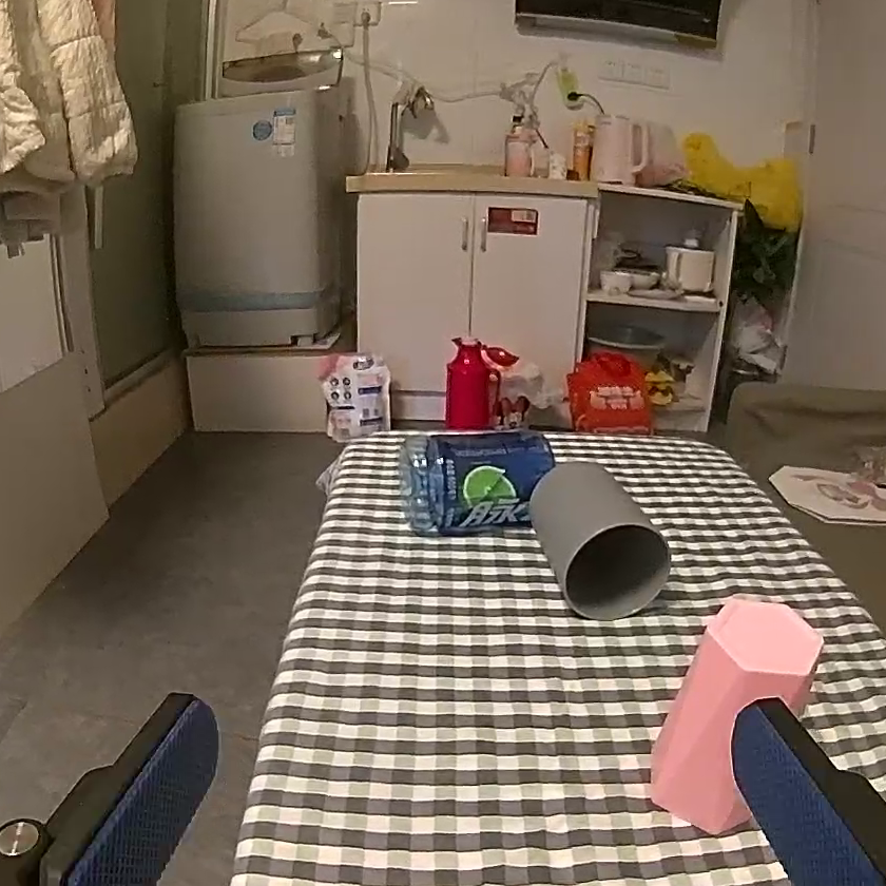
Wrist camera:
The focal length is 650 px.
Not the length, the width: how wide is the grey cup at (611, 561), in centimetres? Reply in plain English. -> The width across the grey cup at (611, 561) works out to 6.6cm.
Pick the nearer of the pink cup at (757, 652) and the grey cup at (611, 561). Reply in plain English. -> Of the grey cup at (611, 561) and the pink cup at (757, 652), the one nearer the lens is the pink cup.
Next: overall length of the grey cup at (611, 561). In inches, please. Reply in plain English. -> The span of the grey cup at (611, 561) along its longest direction is 4.3in.
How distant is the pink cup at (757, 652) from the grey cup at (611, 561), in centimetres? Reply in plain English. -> The distance of the grey cup at (611, 561) from the pink cup at (757, 652) is about 20.7cm.
